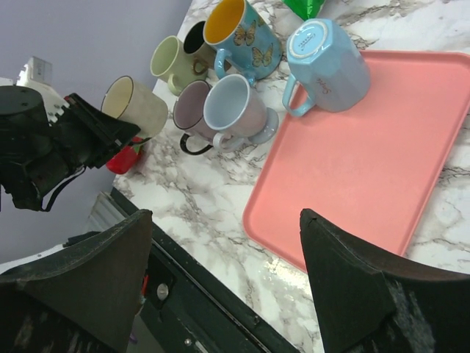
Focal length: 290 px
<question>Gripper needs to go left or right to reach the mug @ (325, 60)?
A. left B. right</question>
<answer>B.</answer>
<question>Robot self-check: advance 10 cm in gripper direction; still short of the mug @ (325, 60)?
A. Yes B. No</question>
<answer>A.</answer>
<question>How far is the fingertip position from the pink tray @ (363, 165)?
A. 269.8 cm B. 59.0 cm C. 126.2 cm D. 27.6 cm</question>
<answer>D.</answer>
